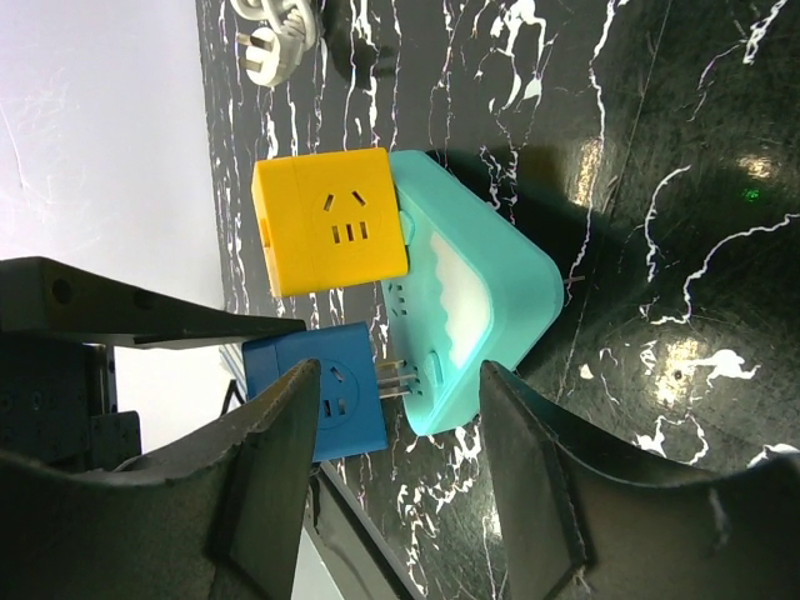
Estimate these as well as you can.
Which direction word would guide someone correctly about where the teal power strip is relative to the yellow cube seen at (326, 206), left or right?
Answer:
right
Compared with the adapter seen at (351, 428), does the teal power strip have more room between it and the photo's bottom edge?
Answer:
yes
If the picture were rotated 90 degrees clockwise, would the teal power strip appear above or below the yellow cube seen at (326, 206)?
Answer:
below
